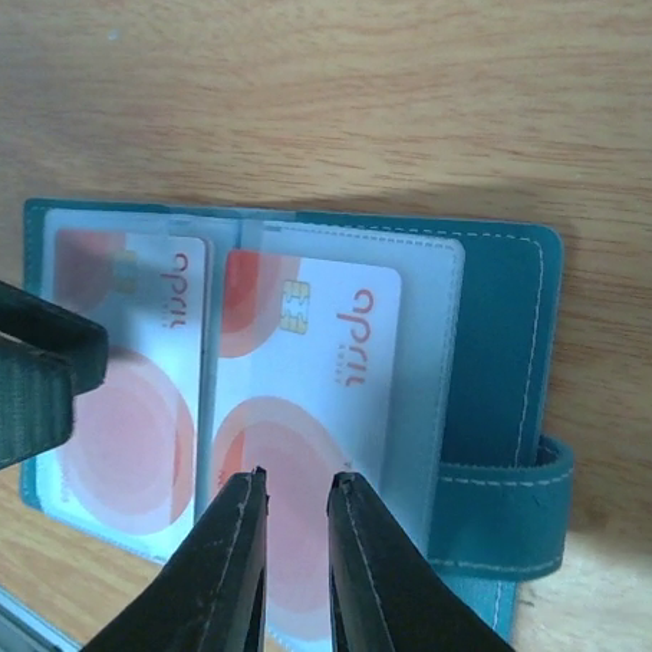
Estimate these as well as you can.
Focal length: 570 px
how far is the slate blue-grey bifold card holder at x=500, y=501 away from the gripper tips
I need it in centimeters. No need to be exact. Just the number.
4
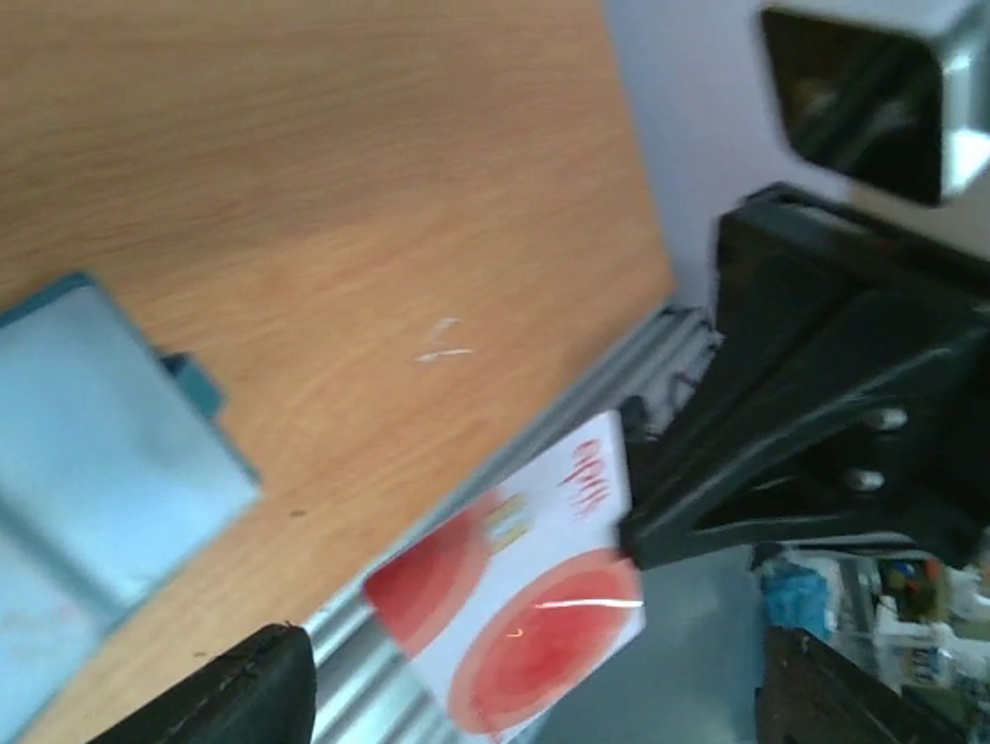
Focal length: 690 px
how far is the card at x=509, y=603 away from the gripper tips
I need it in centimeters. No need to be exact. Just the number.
4
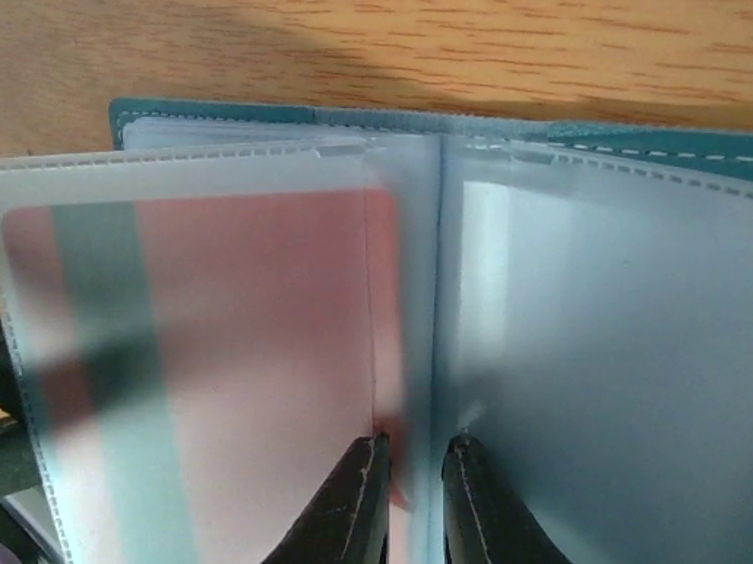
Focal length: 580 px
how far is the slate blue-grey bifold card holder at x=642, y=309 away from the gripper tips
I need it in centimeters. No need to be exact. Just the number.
5
